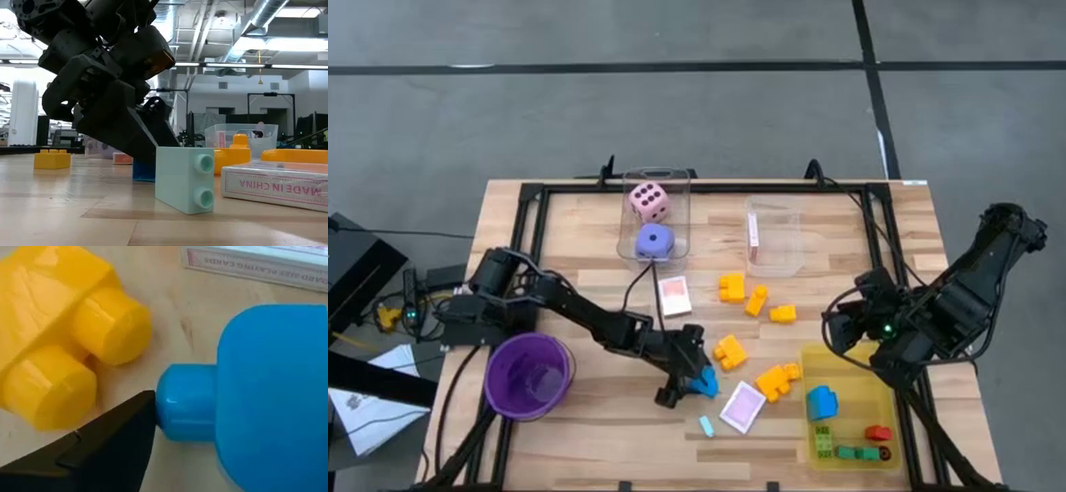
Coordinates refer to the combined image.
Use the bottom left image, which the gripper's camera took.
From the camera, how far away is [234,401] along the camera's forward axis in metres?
0.091

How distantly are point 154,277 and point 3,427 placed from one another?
9.1 cm

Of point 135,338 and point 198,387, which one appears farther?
point 135,338

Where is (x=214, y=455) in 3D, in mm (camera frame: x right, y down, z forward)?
(19, 33, 117)

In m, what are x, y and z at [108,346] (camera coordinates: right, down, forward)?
(-0.020, -0.008, 0.118)

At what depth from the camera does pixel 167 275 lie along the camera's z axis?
0.153 metres

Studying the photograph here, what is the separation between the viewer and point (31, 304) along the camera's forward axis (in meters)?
0.119

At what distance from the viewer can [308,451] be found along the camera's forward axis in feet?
0.270

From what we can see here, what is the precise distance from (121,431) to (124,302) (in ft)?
0.182

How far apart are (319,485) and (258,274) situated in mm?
97

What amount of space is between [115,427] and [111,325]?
46 mm

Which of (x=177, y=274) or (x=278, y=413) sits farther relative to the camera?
(x=177, y=274)

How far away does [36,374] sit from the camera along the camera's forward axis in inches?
4.36

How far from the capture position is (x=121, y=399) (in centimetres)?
13.2

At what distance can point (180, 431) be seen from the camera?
0.103 meters

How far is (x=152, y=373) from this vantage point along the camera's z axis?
13.4 cm

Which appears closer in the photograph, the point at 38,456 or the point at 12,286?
the point at 38,456
